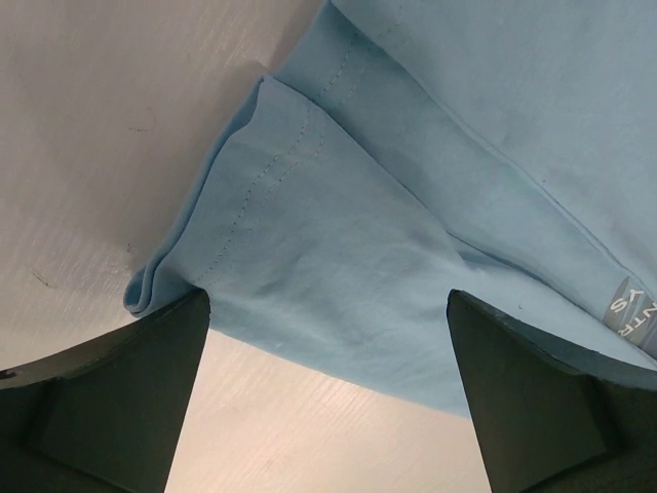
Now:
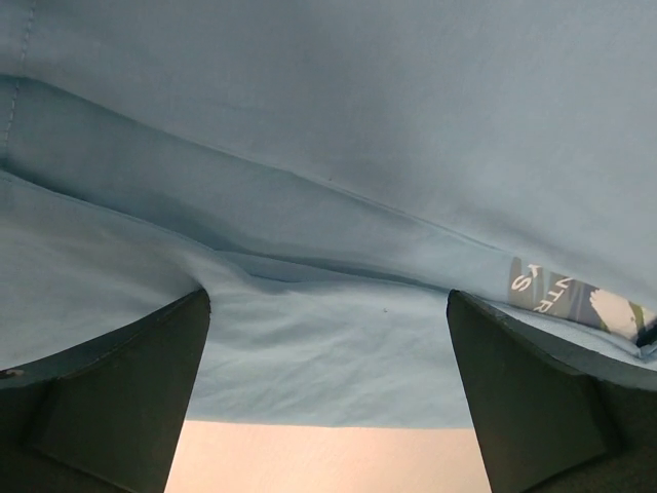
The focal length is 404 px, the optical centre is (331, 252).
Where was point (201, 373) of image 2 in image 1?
[367, 334]
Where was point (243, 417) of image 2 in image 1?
[375, 385]
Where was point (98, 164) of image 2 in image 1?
[391, 132]
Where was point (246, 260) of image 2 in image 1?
[448, 237]
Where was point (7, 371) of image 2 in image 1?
on the gripper
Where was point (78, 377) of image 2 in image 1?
on the gripper
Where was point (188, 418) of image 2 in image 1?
[336, 377]
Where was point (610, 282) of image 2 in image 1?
out of view
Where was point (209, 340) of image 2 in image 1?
[389, 304]
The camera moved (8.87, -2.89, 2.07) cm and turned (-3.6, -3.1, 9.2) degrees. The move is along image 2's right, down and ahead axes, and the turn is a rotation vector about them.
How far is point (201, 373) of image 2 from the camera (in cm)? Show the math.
Same point in image 1: (367, 334)
Lens distortion: small
With the camera's turn undone = (367, 334) rotated by (3.6, 3.1, -9.2) degrees = (399, 300)
Parallax in x = 399 - 201 = 198 px
Pixels from centre = 399 - 331 = 68 px
Depth = (focal length × move right - pixels from centre × move ahead) / parallax = (404 × 8.87 - 68 × 2.07) / 198 = (3583.48 - 140.76) / 198 = 3442.72 / 198 = 17.4 cm
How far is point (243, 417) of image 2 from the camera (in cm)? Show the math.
Same point in image 1: (375, 385)
Lens distortion: small
With the camera's turn undone = (375, 385) rotated by (3.6, 3.1, -9.2) degrees = (415, 348)
Parallax in x = 415 - 243 = 172 px
Pixels from centre = 415 - 331 = 84 px
Depth = (focal length × move right - pixels from centre × move ahead) / parallax = (404 × 8.87 - 84 × 2.07) / 172 = (3583.48 - 173.88) / 172 = 3409.6 / 172 = 19.8 cm
